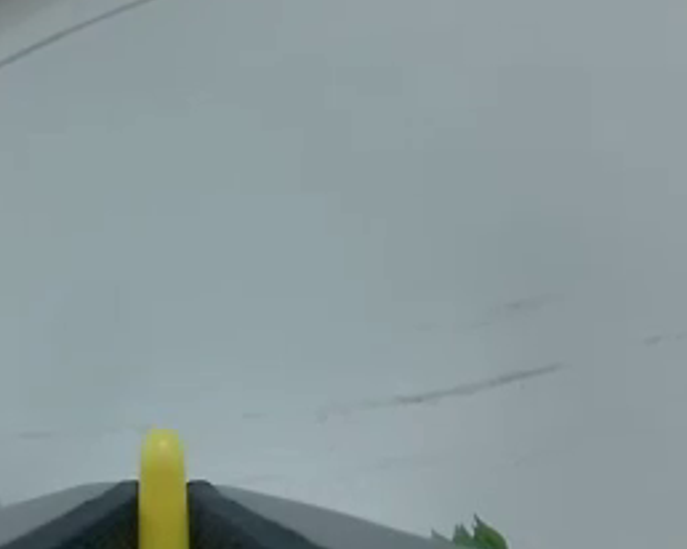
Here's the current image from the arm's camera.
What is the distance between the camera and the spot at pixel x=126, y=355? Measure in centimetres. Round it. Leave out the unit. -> 68
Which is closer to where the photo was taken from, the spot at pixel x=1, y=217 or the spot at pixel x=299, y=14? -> spot at pixel x=1, y=217
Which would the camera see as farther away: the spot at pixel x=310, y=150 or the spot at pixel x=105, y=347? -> spot at pixel x=310, y=150
